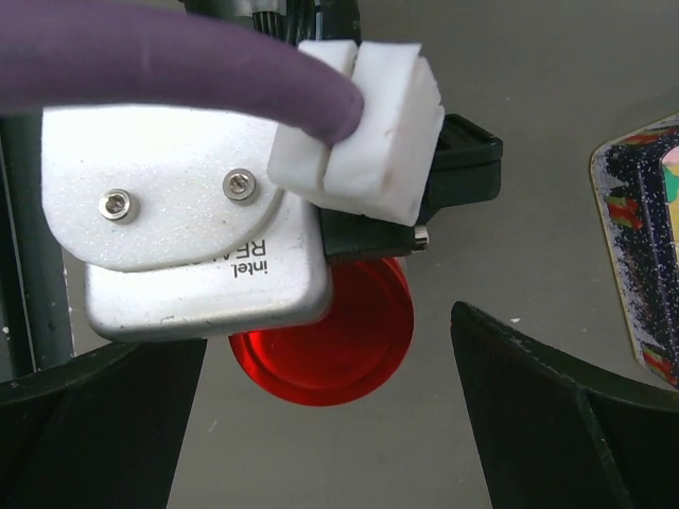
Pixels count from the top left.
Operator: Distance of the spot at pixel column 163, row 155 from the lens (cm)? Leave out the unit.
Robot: 6.6
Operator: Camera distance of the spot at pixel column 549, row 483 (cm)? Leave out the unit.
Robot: 8.2
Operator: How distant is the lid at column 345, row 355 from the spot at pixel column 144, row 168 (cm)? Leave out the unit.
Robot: 9.8
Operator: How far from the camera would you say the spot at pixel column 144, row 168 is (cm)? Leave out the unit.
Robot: 6.6
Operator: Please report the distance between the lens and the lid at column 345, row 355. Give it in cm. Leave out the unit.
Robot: 14.4
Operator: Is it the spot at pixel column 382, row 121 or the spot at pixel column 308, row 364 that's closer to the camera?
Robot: spot at pixel column 382, row 121
